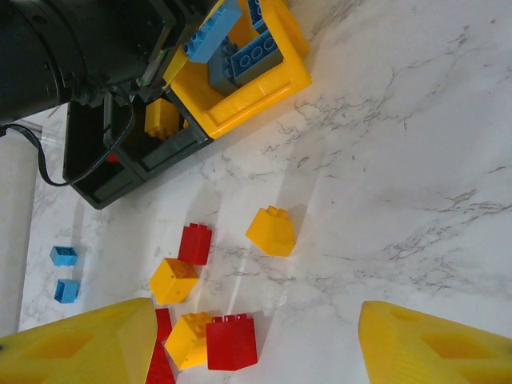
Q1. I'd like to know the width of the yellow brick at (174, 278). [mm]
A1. approx. 43mm

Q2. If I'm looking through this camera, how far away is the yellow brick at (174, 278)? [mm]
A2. approx. 322mm

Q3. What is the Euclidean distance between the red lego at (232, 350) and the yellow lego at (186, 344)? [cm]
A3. approx. 5.8cm

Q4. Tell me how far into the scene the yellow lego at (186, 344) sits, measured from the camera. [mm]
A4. approx. 294mm

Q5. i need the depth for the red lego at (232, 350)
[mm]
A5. approx. 261mm

